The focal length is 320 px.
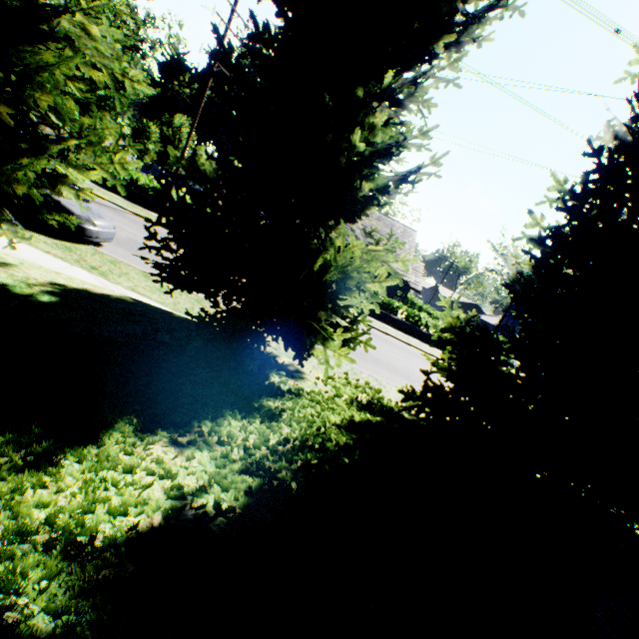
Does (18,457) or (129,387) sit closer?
(18,457)

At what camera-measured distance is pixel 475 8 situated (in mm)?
4836

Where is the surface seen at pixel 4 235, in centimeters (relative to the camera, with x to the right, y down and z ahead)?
(-474, -127, 481)

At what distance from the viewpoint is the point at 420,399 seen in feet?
19.1

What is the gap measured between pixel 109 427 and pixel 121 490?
69 cm

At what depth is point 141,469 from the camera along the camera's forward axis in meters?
2.45

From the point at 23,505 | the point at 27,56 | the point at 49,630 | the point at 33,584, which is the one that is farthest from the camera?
the point at 27,56

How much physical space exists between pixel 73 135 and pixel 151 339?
12.0 ft

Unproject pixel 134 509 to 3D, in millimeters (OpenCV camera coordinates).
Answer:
(-1232, 1265, 2125)

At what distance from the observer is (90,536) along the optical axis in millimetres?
1850

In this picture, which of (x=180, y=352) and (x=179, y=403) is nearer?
(x=179, y=403)

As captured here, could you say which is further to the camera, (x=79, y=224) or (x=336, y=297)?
(x=79, y=224)

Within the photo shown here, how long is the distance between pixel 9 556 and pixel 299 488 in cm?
150

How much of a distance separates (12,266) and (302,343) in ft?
15.6

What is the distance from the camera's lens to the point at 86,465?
89.1 inches

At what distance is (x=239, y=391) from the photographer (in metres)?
4.12

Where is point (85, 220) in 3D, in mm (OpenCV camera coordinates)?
(-6927, -2939, 9453)

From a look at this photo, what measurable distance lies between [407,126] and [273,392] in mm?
4372

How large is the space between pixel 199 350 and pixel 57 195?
3.92 metres

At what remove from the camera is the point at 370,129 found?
12.5 feet

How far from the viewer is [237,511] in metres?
2.37

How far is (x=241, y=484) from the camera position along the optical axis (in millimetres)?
2531

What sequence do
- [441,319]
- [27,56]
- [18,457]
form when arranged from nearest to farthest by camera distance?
[18,457], [27,56], [441,319]
